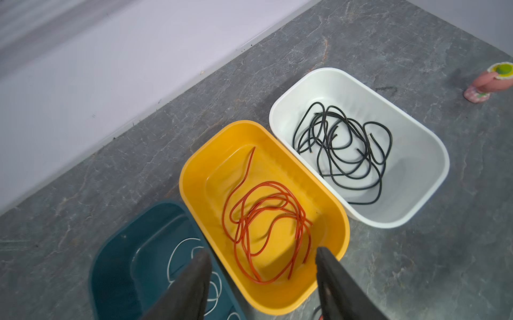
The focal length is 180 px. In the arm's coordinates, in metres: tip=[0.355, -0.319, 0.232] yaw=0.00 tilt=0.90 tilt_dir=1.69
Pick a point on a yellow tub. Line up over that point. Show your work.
Yellow tub: at (194, 177)
Going straight down, the gripper lands at: (277, 250)
Offset right in the picture ≈ -0.136 m
Offset up in the picture ≈ 0.107 m
Picture right, in the arm's axes = (cos(yaw), sin(yaw)) = (cos(0.00), sin(0.00)) = (1.000, 0.000)
Picture up, in the arm's axes = (-sin(yaw), cos(yaw)) = (0.000, 1.000)
Move = offset right × picture right + offset up × picture up = -0.136 × (1.000, 0.000) + 0.107 × (0.000, 1.000) = (-0.136, 0.107) m
Target = tip + move = (0.355, -0.319) + (-0.136, 0.107) = (0.219, -0.212) m
Length of the move = √((-0.136)² + 0.107²) = 0.173 m
Lined up before the move (within 0.02 m)? 0.173 ≥ 0.02, so no
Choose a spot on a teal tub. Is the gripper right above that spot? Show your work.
Teal tub: at (111, 263)
Going straight down, the gripper lands at: (277, 250)
Offset right in the picture ≈ -0.254 m
Offset up in the picture ≈ -0.016 m
Picture right, in the arm's axes = (cos(yaw), sin(yaw)) = (cos(0.00), sin(0.00)) = (1.000, 0.000)
Picture up, in the arm's axes = (-sin(yaw), cos(yaw)) = (0.000, 1.000)
Move = offset right × picture right + offset up × picture up = -0.254 × (1.000, 0.000) + (-0.016) × (0.000, 1.000) = (-0.254, -0.016) m
Target = tip + move = (0.355, -0.319) + (-0.254, -0.016) = (0.101, -0.335) m
Length of the move = √((-0.254)² + (-0.016)²) = 0.255 m
Lined up (within 0.02 m)? 0.255 ≥ 0.02, so no
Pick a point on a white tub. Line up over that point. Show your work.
White tub: at (441, 155)
Going straight down, the gripper lands at: (277, 250)
Offset right in the picture ≈ 0.233 m
Offset up in the picture ≈ 0.111 m
Picture right, in the arm's axes = (cos(yaw), sin(yaw)) = (cos(0.00), sin(0.00)) = (1.000, 0.000)
Picture up, in the arm's axes = (-sin(yaw), cos(yaw)) = (0.000, 1.000)
Move = offset right × picture right + offset up × picture up = 0.233 × (1.000, 0.000) + 0.111 × (0.000, 1.000) = (0.233, 0.111) m
Target = tip + move = (0.355, -0.319) + (0.233, 0.111) = (0.588, -0.208) m
Length of the move = √(0.233² + 0.111²) = 0.258 m
Lined up before the move (within 0.02 m)? 0.258 ≥ 0.02, so no
